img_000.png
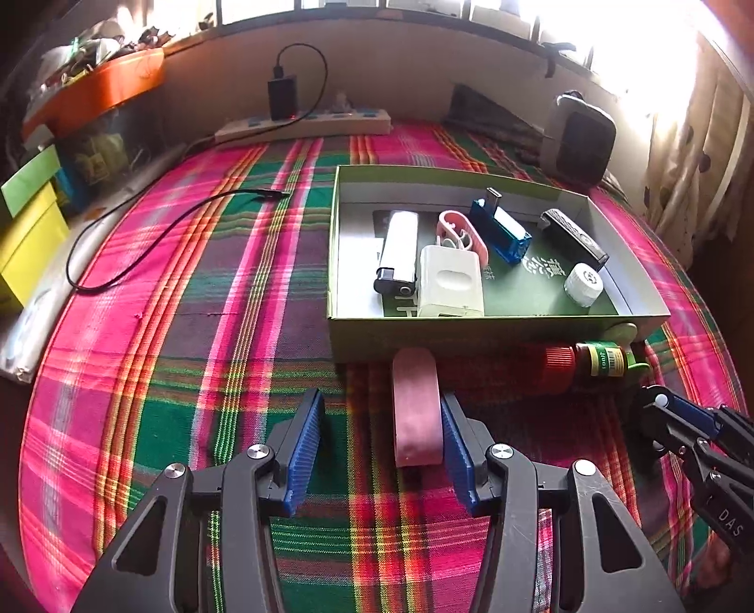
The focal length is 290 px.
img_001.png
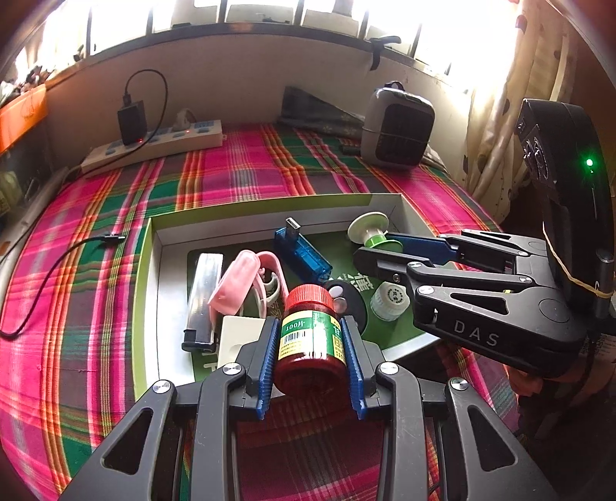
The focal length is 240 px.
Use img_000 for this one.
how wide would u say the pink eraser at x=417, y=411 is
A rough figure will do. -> 0.02 m.
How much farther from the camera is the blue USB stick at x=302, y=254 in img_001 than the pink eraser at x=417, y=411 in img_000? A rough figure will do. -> 0.07 m.
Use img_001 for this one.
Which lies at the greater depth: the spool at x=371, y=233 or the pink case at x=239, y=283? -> The spool.
